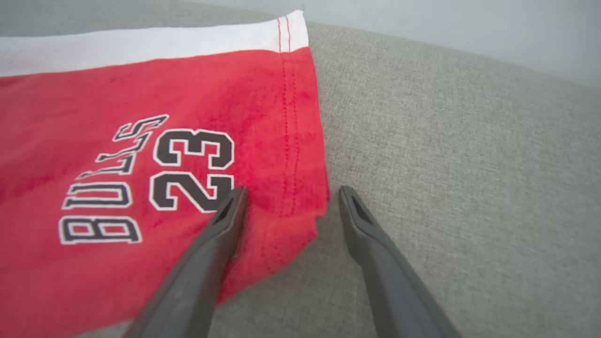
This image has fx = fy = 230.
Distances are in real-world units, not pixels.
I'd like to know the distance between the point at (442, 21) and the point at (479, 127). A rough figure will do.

8 inches

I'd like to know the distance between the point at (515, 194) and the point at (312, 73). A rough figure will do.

5 inches

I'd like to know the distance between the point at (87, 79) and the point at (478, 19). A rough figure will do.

14 inches

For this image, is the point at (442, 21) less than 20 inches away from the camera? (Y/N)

Y

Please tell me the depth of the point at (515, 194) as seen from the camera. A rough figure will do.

4 inches

